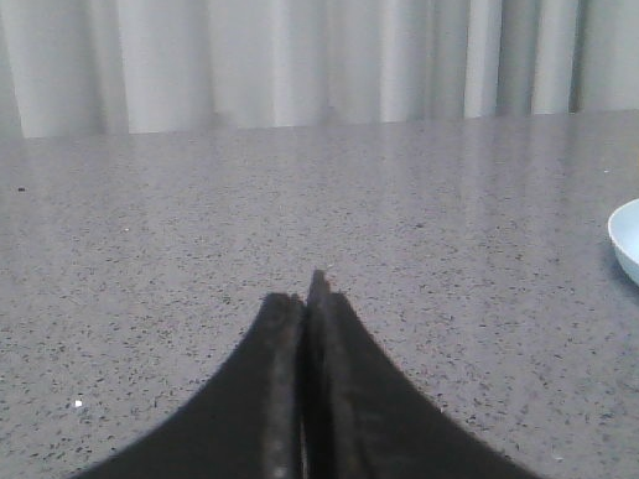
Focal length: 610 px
does the spot at pixel <81, 76> sit closer to the lens than the spot at pixel <109, 397> does
(Y/N) N
Which is more close to camera, the spot at pixel <317, 31> or the spot at pixel <593, 295>? The spot at pixel <593, 295>, I think.
Please tell me the depth of the spot at pixel <427, 343> as seen from the camera. A rough figure will do. 294 mm.
